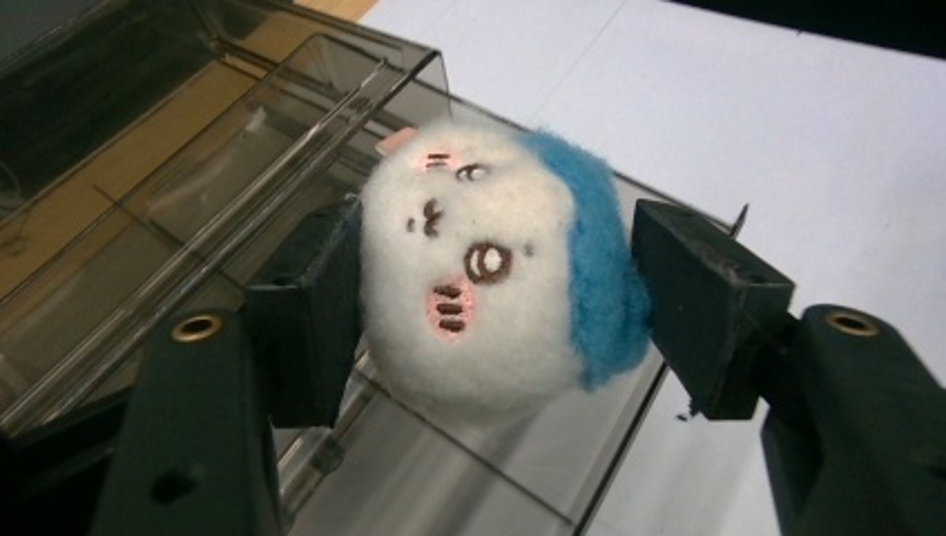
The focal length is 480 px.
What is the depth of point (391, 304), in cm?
9.5
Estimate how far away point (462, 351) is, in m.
0.091
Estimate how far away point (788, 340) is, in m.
0.074
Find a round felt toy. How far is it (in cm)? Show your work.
Pixel: (500, 273)
Edges: (505, 132), (505, 418)
Apparent span = 418 - 132 = 286 px
Physical span ≈ 5.8 cm
Depth = focal length · physical span / apparent span = 480 · 5.8 / 286 = 9.7 cm
